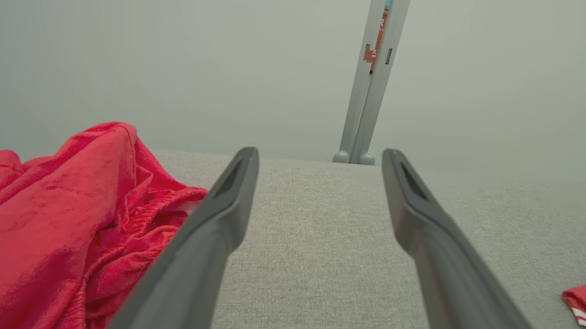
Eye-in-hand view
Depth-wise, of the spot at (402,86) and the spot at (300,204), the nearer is the spot at (300,204).
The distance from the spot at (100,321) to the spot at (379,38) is 0.651 m.
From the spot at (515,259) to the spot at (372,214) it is 0.147 m.
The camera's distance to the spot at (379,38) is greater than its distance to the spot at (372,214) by 0.298 m.
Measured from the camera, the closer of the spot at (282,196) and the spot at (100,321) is the spot at (100,321).
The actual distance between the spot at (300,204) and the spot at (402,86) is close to 0.483 m.
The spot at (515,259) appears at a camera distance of 0.306 m.
